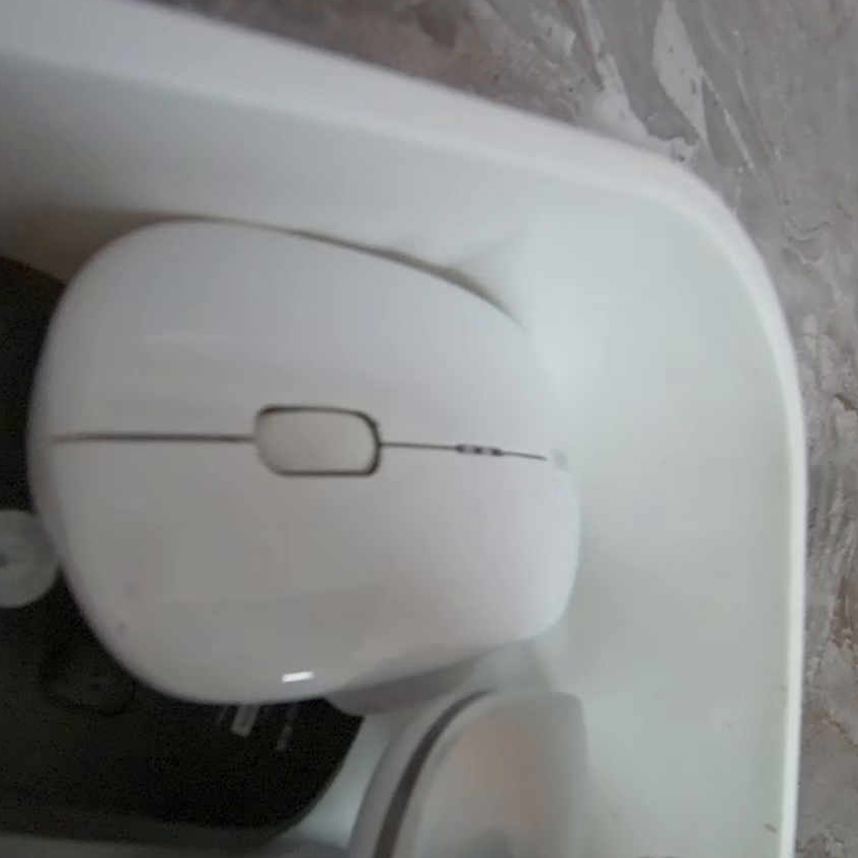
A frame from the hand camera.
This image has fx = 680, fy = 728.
The span of the white mouse @ (x=304, y=486) from edge to edge is 5.4 cm.
The z-distance from the camera to the white mouse @ (x=304, y=486) is 8.2 cm.
